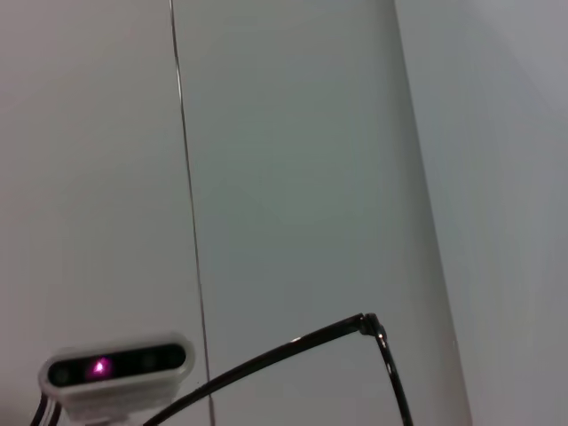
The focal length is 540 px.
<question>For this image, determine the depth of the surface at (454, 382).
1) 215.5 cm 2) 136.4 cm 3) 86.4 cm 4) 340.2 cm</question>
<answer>3</answer>
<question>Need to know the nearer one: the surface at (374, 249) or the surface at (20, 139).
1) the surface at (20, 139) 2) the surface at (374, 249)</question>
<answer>1</answer>
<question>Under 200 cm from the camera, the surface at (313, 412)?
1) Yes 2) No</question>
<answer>1</answer>
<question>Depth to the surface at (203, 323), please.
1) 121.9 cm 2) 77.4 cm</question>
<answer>2</answer>
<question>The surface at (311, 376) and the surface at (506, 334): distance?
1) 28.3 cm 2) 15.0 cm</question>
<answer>1</answer>
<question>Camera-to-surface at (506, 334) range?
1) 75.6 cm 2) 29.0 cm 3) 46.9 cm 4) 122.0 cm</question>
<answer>1</answer>
